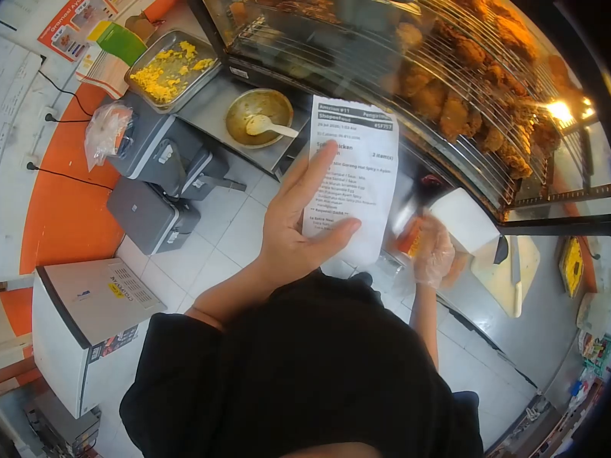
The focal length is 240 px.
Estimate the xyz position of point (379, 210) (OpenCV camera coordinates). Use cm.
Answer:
(6.9, -1.7, 21.0)

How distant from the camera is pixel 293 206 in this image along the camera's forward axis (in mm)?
192

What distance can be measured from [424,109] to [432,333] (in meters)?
0.45

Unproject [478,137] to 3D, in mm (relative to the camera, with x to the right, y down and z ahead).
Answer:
(401, -204, 394)

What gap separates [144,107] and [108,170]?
649 mm

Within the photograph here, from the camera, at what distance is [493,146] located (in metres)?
0.39

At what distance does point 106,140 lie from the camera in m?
0.54

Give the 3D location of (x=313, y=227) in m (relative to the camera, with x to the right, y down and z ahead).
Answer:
(0.008, -0.001, 0.221)

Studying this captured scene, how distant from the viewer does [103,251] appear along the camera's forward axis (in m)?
1.23

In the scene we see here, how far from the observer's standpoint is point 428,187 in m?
0.53

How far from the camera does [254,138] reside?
58.6cm

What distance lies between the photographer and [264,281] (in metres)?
0.24

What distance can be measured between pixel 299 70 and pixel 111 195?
1354mm

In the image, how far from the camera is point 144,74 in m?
0.59

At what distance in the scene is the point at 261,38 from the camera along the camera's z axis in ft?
1.45

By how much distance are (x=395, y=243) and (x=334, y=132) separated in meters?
0.49
